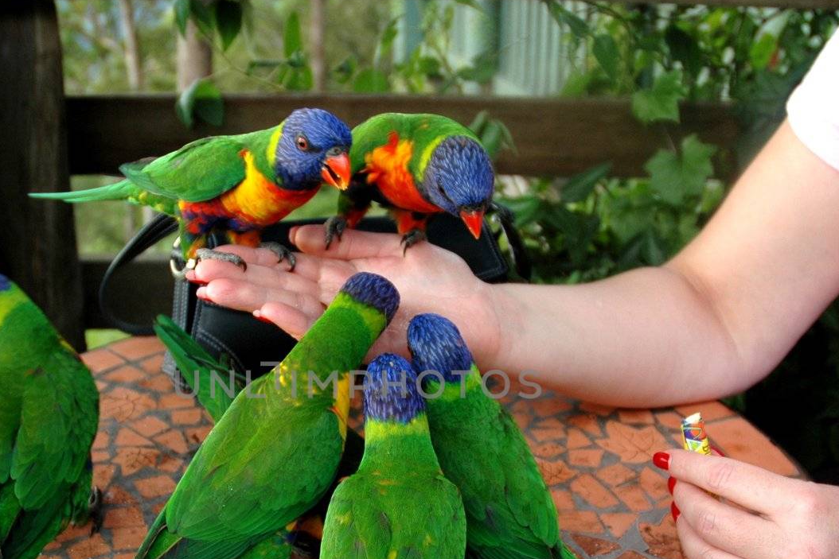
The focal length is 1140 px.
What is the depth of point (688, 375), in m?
0.707
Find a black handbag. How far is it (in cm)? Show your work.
Pixel: (252, 332)
Edge pixels: (107, 317), (520, 249)
Size in the image = sqrt((520 - 107)^2 + (317 - 249)^2) = 419 px
Physical size: about 25.1 cm
Distance = focal length * physical size / size in the image = 1140 * 25.1 / 419 = 68.3 cm
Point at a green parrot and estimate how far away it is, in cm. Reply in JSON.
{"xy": [229, 483], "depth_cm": 53.1}
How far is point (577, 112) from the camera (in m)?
1.058
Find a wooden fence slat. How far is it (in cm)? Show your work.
Pixel: (526, 124)
Edge pixels: (68, 124), (735, 129)
Size in the image = sqrt((735 - 68)^2 + (129 - 124)^2) = 667 px
Physical size: about 61.9 cm
Distance = focal length * physical size / size in the image = 1140 * 61.9 / 667 = 105.8 cm
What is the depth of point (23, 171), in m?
0.943
